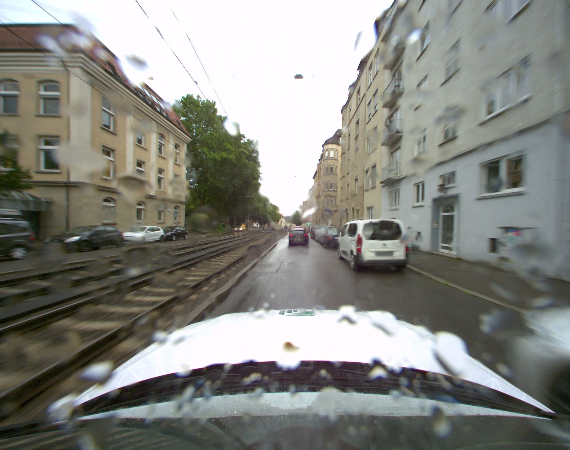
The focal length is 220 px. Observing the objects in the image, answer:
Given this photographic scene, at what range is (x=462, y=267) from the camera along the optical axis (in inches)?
279

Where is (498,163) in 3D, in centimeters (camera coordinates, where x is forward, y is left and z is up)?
(769, -767, 217)

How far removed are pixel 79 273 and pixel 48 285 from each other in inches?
94.9

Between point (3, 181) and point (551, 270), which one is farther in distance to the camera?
point (3, 181)

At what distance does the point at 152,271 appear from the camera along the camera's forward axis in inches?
285

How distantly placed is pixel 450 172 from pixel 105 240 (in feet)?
63.6

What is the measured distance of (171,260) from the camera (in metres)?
9.96

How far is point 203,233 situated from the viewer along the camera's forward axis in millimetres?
37599

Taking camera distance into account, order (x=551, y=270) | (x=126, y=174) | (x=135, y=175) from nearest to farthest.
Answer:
(x=551, y=270) < (x=126, y=174) < (x=135, y=175)

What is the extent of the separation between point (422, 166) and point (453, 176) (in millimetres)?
2361

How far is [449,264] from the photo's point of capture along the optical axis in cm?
749

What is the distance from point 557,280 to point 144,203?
2966 centimetres

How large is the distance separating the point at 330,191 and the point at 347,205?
61.6 feet

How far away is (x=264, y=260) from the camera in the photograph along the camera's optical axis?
10005 millimetres

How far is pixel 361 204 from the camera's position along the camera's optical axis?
22338 mm

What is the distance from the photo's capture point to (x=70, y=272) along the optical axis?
720 cm

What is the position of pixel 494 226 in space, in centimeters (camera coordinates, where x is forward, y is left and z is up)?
(724, -709, -4)

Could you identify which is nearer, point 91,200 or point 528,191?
point 528,191

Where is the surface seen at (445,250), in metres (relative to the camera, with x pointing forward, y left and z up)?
(10.09, -7.50, -1.17)

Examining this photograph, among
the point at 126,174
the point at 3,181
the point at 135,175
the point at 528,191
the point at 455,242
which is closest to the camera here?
the point at 528,191

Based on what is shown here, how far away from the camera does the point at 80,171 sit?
17.5 meters

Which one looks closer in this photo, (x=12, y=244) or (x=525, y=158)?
(x=525, y=158)

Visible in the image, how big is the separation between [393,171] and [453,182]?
6143 mm
